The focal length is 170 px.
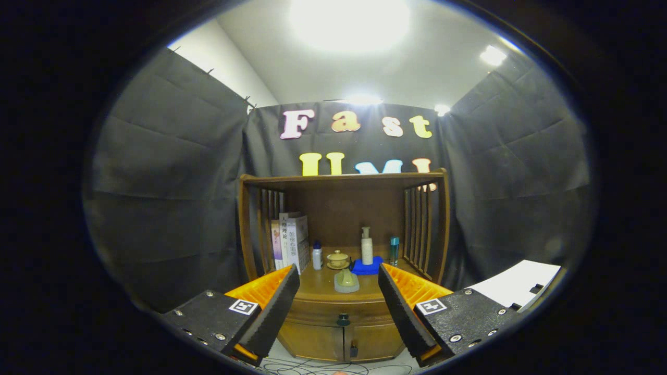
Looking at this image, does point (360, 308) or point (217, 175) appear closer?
point (360, 308)

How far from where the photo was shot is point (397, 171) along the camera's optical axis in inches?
46.10

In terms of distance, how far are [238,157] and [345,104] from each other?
41.33 inches

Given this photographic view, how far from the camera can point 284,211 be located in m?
0.72

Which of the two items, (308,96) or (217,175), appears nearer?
(217,175)

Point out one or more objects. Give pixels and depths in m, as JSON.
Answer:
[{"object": "pale dish", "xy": [346, 282], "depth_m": 0.443}, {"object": "wooden cabinet", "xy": [341, 179], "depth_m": 0.417}, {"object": "drawer", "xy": [339, 311], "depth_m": 0.367}]

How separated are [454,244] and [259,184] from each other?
4.451 feet

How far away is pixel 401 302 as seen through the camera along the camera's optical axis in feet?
0.26

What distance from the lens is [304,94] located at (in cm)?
264.2

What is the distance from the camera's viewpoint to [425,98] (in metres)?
2.29

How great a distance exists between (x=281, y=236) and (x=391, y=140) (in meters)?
1.14

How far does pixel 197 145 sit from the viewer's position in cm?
74.2

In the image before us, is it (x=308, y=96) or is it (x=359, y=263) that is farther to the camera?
(x=308, y=96)

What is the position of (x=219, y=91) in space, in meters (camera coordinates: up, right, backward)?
(0.989, -0.985, -0.891)

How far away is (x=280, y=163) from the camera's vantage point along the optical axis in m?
1.18

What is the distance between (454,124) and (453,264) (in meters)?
1.35

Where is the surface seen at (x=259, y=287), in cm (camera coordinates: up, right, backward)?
(-7.7, -5.6, -9.6)

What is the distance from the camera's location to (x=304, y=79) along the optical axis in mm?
2231
